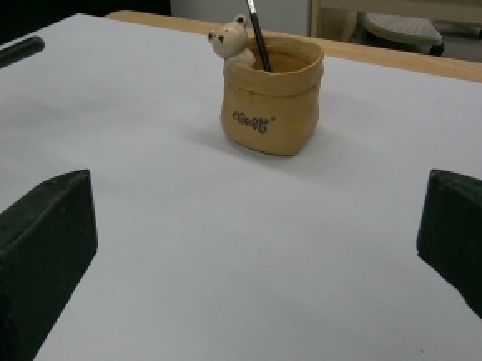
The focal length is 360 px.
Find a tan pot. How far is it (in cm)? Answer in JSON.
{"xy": [270, 117], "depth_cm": 27.7}
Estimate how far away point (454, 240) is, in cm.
8.3
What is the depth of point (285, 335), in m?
0.189
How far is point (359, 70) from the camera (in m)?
0.407
